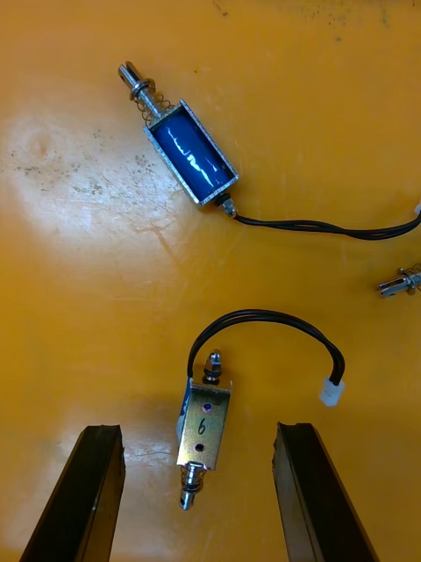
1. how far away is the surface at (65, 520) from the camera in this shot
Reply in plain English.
Its depth is about 7.1 cm.
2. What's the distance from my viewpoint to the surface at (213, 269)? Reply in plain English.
Roughly 12.2 cm.
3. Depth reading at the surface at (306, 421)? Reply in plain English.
Close to 12.7 cm.
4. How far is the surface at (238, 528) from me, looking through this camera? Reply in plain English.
The surface at (238, 528) sits about 13.4 cm away.
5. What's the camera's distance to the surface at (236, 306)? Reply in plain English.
Approximately 12.3 cm.
